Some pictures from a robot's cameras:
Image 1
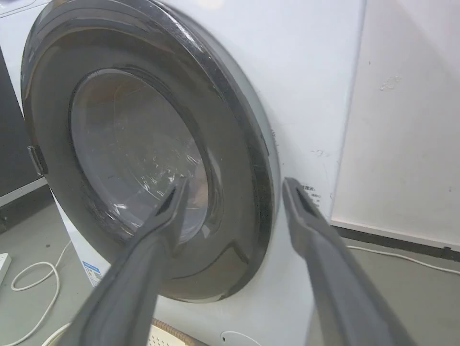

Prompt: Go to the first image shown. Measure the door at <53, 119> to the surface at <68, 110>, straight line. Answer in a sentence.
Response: The real-world distance between the door at <53, 119> and the surface at <68, 110> is approximately 3.7cm.

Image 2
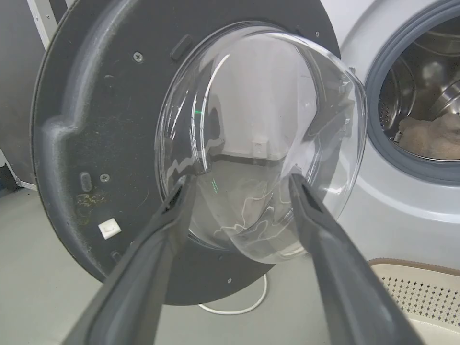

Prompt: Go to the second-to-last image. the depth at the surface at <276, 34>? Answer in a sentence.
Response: The distance from the camera to the surface at <276, 34> comes out to 22.4cm.

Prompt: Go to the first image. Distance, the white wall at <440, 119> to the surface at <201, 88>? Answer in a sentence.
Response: Measured in 3D, the distance from the white wall at <440, 119> to the surface at <201, 88> is 72.4cm.

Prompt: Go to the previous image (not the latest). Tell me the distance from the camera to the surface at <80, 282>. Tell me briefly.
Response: The surface at <80, 282> is at a depth of 75.7cm.

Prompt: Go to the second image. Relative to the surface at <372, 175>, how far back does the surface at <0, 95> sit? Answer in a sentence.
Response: The range offset of the surface at <0, 95> beyond the surface at <372, 175> is 44.3cm.

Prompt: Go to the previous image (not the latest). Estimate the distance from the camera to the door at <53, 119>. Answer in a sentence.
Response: The camera sees the door at <53, 119> at a depth of 41.3cm.

